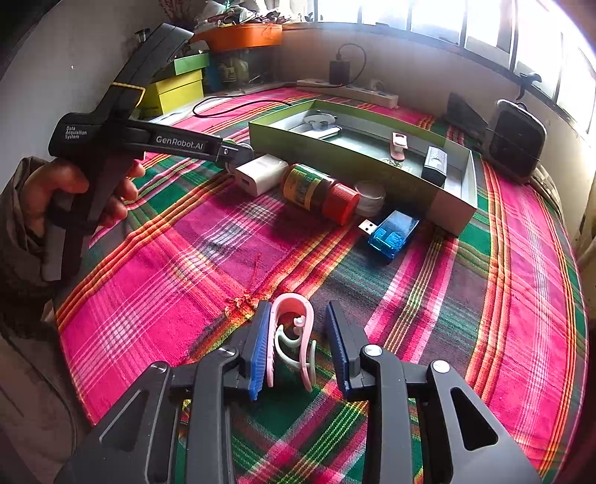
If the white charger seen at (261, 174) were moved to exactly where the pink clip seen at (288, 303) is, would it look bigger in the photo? Yes.
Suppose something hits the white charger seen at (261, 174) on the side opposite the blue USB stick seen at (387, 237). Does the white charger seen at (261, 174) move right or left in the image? Right.
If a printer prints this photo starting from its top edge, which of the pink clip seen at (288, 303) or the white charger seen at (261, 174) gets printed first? The white charger.
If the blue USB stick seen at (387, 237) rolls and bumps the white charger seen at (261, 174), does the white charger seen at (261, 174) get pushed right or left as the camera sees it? Left.
